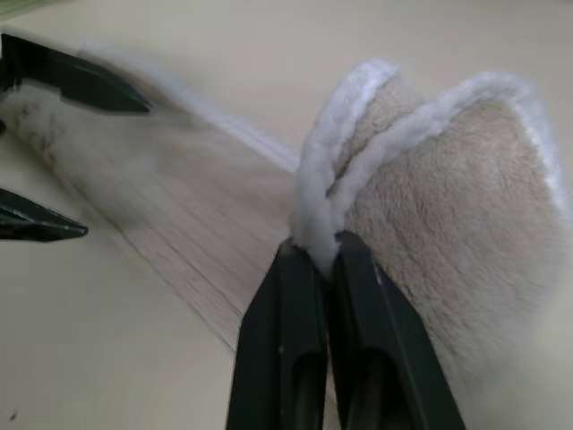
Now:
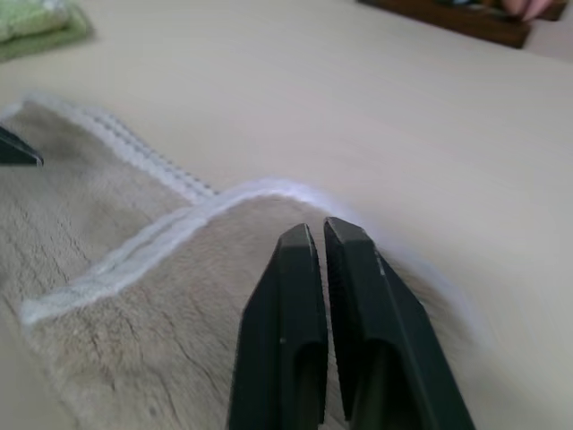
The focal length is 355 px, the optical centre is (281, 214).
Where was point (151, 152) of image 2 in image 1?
[200, 96]
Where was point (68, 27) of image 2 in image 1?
out of view
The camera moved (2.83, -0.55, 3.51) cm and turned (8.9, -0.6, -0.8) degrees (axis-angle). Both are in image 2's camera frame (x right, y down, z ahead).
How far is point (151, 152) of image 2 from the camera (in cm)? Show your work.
Match in image 1: (200, 96)
Lens distortion: small
Corrected for the turn = (200, 96) rotated by (-8.9, 0.6, 0.8) degrees = (208, 154)
Disparity in x = 208 − 151 = 57 px
Pixels from centre = 208 − 281 = -73 px
Depth = (focal length × move right − pixels from centre × move ahead) / disparity = (355 × 2.83 − (-73) × 3.51) / 57 = (1004.65 − (-256.23)) / 57 = 1260.88 / 57 = 22.1 cm
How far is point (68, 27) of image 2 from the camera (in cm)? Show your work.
Match in image 1: out of view, so can't triangulate
Estimated depth ≈ 35.3 cm
